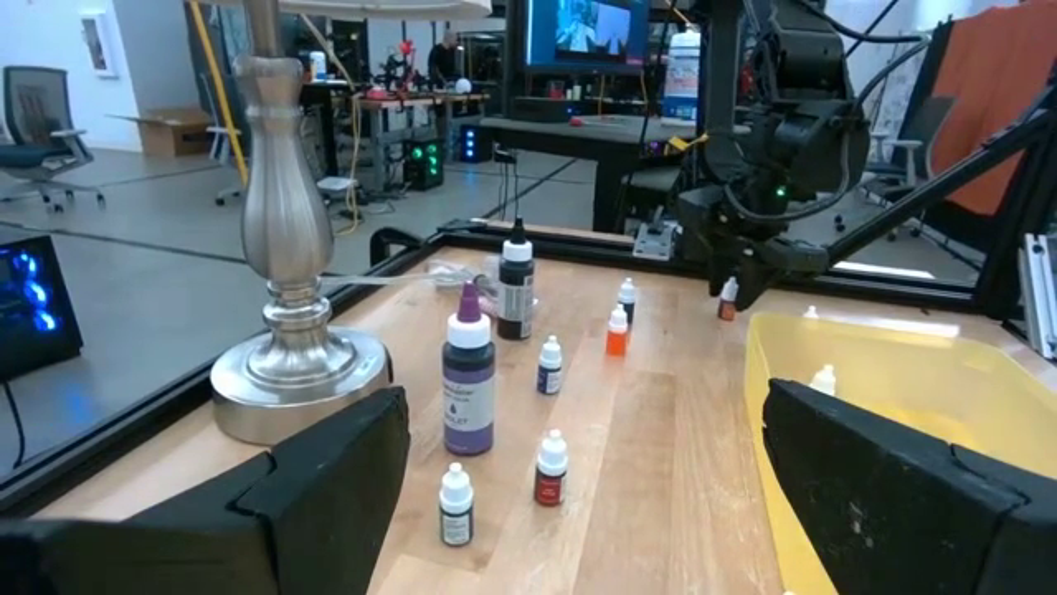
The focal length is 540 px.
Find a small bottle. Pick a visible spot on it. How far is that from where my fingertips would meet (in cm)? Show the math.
Where the fingertips would meet: at (582, 396), depth ~ 11.0 cm
Small bottle: at (456, 490), depth ~ 28.2 cm
Ahead = object depth - fingertip depth = 28.2 - 11.0 = 17.2 cm
Right of the fingertips ~ -5.0 cm
Down from the fingertips ~ 8.0 cm
Straight-line distance = sqrt(ahead**2 + right**2 + down**2) = sqrt(17.2**2 + (-5.0)**2 + 8.0**2) = 19.6 cm
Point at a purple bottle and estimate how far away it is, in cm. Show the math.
Pixel: (468, 347)
Edge pixels: (469, 283), (469, 453)
Apparent size = 453 - 283 = 170 px
Actual size ~ 11.4 cm
Depth = focal length * actual size / apparent size = 540 * 11.4 / 170 = 36.2 cm
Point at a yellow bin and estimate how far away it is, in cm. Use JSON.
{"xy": [942, 382], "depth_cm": 41.8}
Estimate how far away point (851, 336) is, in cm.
42.9
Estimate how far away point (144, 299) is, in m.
2.398
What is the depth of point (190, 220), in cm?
348.8
